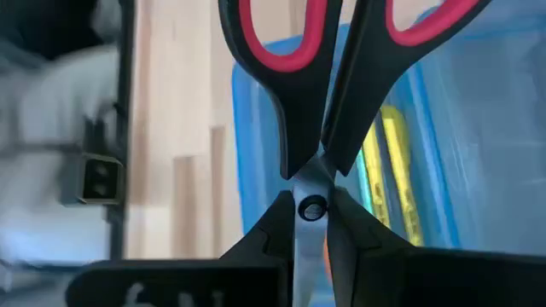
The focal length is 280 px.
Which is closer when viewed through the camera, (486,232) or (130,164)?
(486,232)

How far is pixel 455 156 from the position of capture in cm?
21.5

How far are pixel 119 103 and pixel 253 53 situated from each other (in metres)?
0.304

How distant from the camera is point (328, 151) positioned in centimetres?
9.4

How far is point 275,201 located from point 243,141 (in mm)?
172

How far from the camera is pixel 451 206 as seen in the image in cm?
21.0

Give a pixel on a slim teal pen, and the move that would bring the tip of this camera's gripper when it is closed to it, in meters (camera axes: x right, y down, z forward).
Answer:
[365,186], offset (0.061, 0.006, 0.113)

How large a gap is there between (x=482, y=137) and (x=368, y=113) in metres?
0.183

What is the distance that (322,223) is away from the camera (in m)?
0.095

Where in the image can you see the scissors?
(320,101)

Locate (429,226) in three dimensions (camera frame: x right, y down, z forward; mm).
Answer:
(115, 53, 207)

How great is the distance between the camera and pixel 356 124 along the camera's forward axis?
0.087 m

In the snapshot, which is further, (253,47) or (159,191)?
(159,191)

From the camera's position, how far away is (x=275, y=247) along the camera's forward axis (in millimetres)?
64

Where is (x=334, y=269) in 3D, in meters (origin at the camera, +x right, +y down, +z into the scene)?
(0.017, 0.033, 0.081)

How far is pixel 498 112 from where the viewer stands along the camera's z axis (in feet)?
0.698

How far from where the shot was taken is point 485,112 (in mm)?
215

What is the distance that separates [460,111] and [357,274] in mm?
210

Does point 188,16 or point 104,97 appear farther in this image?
point 104,97
